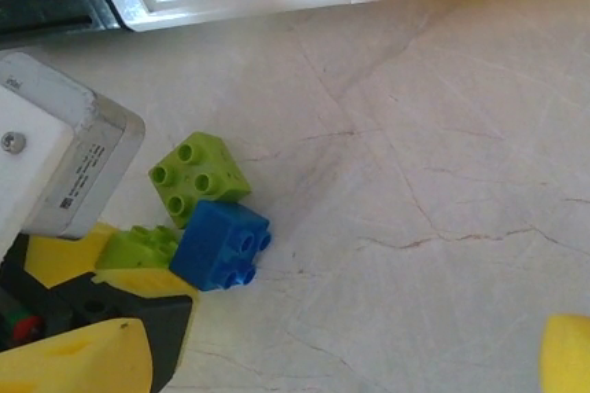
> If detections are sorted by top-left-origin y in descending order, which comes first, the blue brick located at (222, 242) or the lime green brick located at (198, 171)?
the blue brick
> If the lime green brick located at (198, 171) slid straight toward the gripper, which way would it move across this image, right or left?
right
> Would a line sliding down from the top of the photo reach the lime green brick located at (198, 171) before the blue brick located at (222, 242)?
yes
